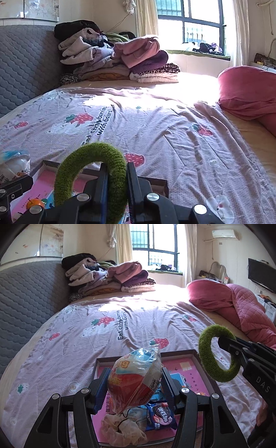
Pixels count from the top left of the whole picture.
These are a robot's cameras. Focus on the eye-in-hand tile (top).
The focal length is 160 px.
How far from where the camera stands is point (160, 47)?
1.09m

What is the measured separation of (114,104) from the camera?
68.2 cm

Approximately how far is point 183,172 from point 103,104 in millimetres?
479

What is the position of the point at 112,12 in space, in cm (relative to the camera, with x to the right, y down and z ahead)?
(-37.2, -175.1, 227.7)

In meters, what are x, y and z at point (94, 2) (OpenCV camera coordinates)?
(-0.702, -2.012, 2.215)

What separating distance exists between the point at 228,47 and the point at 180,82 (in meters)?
2.39

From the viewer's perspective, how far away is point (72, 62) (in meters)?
1.13

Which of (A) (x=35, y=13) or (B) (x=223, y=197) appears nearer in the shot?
(B) (x=223, y=197)

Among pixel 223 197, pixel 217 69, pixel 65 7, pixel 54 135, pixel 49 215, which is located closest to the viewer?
pixel 49 215

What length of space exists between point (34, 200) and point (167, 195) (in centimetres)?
25.7

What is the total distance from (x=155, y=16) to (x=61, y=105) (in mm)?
2235

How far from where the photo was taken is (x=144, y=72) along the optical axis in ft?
3.67

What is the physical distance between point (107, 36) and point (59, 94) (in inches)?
43.42

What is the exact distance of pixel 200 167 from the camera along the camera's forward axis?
1.121 feet

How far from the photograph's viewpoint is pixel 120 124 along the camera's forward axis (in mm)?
534

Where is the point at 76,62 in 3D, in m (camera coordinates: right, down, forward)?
(-0.484, -0.406, 1.133)

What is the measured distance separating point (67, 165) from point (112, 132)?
0.38 meters

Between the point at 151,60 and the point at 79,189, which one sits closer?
the point at 79,189

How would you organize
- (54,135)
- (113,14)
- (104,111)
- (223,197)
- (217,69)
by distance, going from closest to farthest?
(223,197) < (54,135) < (104,111) < (113,14) < (217,69)

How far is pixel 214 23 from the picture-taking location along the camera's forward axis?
2691 mm

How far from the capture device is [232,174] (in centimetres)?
31.7

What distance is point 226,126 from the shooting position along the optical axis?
1.587 feet

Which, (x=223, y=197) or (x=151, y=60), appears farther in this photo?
(x=151, y=60)
